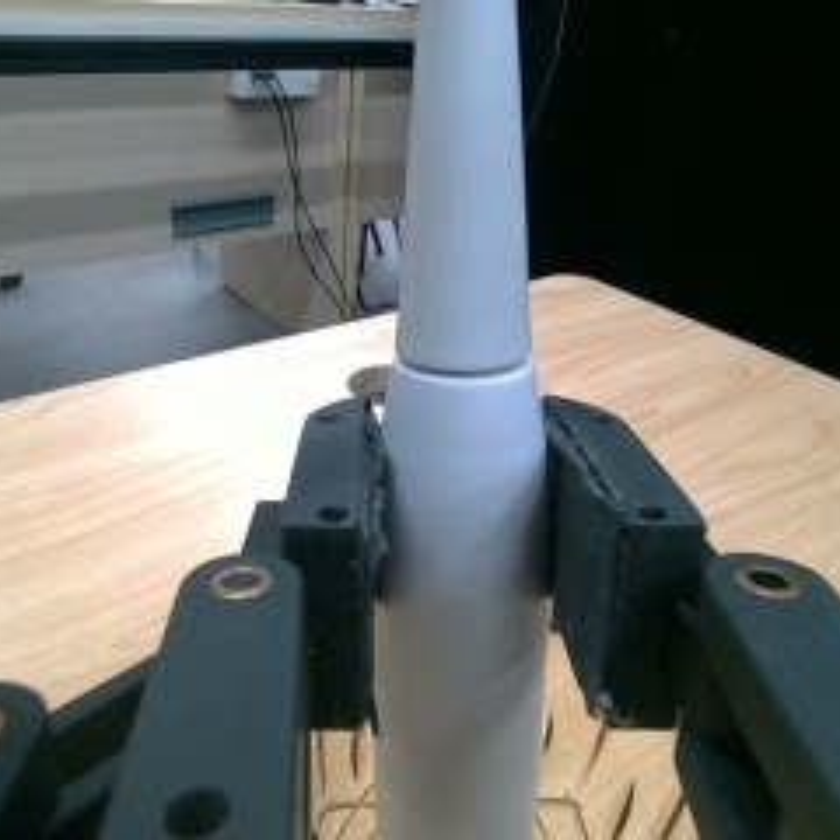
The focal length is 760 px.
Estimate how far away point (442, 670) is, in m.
0.10
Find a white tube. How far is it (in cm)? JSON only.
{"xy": [463, 603], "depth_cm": 9.4}
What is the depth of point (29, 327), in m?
1.77
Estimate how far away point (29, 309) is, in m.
1.85
